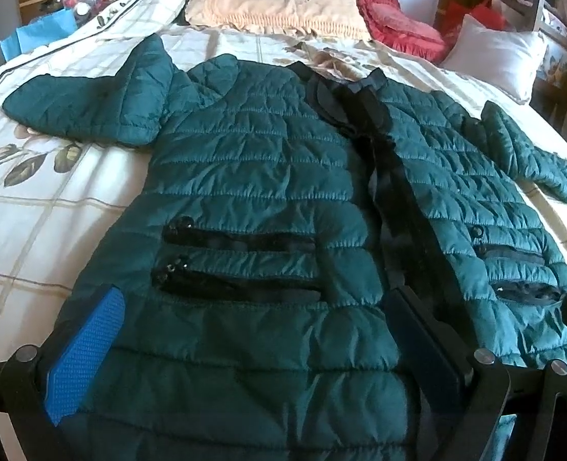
Of the spot at pixel x=318, y=202 and the spot at pixel x=232, y=236, the camera is closer to the spot at pixel x=232, y=236.
Between the spot at pixel x=453, y=296 and the spot at pixel x=295, y=152, the one that lies farther from the camera is the spot at pixel x=295, y=152.
The depth of the spot at pixel x=15, y=393 is 46 mm.
The image puts the spot at pixel x=442, y=379 at a depth of 72 mm.
The image puts the spot at pixel x=315, y=297 at a depth of 185 mm.
In the real scene, the spot at pixel x=15, y=393 and the spot at pixel x=295, y=152 are separated by 296 mm, point to point.
